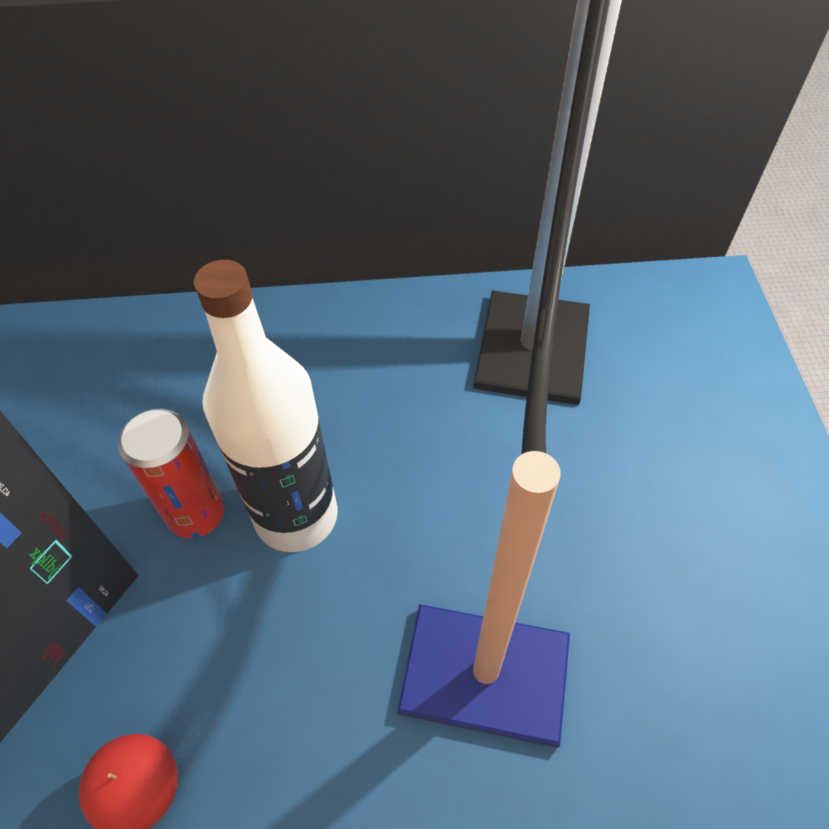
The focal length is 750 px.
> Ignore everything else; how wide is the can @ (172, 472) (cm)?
5.1
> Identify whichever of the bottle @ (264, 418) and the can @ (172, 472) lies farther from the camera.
can
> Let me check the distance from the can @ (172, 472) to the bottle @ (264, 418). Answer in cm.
12.1
